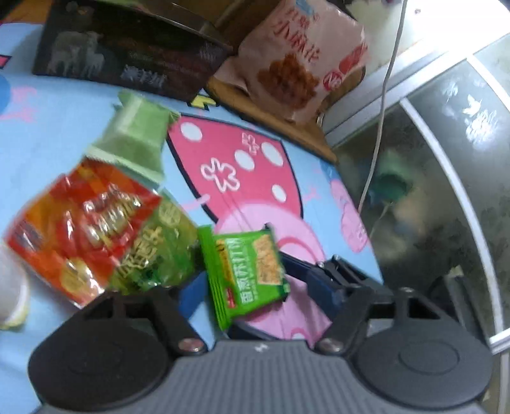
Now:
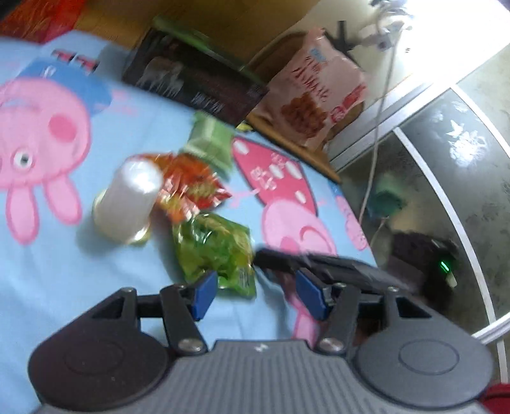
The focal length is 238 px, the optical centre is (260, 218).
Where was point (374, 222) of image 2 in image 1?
[375, 208]
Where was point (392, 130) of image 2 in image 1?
[399, 101]
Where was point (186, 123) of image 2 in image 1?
[108, 110]
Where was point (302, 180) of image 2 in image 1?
[283, 166]
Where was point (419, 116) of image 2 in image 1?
[429, 87]
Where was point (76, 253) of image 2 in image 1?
out of view
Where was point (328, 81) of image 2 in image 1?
[318, 40]
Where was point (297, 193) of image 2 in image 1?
[274, 188]
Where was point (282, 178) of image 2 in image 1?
[252, 170]
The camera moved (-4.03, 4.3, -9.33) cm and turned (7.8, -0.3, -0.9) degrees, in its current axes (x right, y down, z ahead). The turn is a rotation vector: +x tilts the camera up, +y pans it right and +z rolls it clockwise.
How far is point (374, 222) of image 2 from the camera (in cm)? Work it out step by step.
Same point in image 1: (375, 208)
Lens distortion: too large to triangulate
Depth ≈ 65.6 cm
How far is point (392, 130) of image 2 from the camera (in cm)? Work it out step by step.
Same point in image 1: (399, 101)
Lens distortion: too large to triangulate
Depth ≈ 61.6 cm
